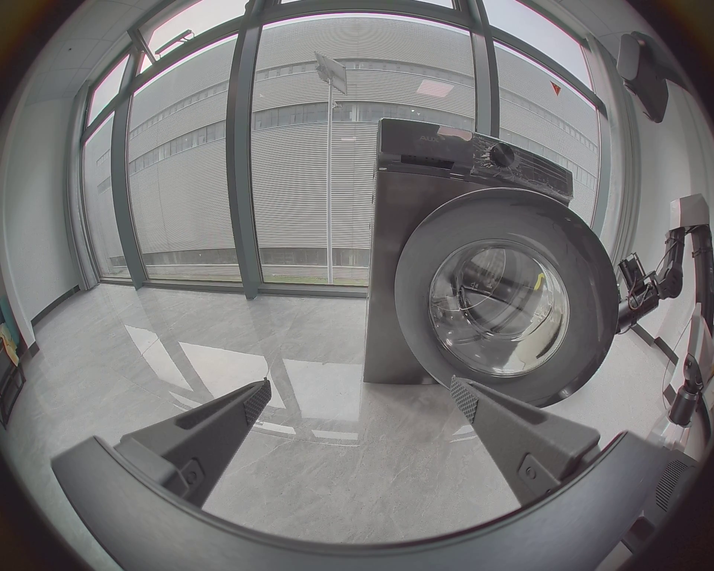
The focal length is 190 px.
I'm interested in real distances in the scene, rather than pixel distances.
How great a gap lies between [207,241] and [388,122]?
1.467 metres

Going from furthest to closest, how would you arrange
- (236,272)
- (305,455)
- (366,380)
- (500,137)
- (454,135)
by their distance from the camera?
(236,272), (500,137), (366,380), (305,455), (454,135)

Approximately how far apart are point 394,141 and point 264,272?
1270mm

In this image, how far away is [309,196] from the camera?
1.107m

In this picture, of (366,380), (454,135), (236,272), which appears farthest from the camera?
(236,272)

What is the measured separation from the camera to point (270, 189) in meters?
1.087

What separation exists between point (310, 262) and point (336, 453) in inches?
43.07

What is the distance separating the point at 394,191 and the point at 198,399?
0.975 m

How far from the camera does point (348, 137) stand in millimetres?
943

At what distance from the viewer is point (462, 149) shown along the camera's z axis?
0.341m

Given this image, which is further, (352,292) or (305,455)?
(352,292)

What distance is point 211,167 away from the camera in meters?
0.974

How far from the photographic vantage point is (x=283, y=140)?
3.122 ft

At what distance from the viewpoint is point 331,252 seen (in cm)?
126.2

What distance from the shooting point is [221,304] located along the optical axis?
1178 mm

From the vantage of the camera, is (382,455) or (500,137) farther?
(500,137)

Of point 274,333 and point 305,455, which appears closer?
point 305,455

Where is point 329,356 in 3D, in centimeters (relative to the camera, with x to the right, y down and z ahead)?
(-12.1, 32.1, 83.7)

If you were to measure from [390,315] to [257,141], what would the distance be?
127.8 cm

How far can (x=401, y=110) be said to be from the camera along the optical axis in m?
0.851

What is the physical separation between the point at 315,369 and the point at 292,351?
0.160m

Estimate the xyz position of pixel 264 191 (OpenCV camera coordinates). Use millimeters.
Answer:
(-590, -601, 1092)

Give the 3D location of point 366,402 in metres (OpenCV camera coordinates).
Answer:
(0.036, 0.425, 0.637)
